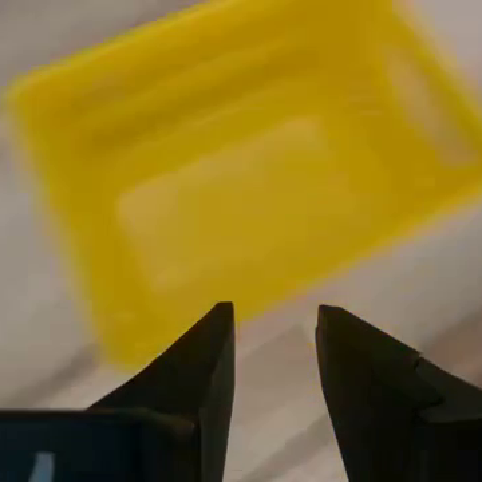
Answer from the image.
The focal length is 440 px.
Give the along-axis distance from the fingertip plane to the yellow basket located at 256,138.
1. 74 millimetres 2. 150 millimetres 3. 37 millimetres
2. 150 millimetres
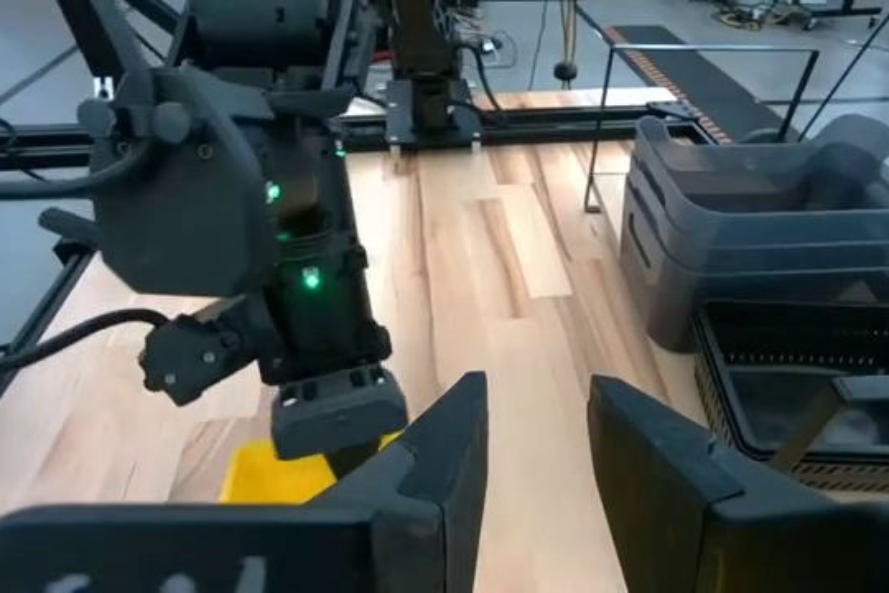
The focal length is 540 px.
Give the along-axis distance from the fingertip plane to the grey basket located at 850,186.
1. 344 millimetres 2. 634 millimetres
1. 344 millimetres
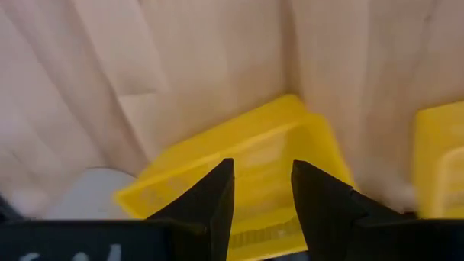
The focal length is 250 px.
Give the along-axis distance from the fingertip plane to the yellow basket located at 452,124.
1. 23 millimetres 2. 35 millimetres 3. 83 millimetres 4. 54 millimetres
4. 54 millimetres
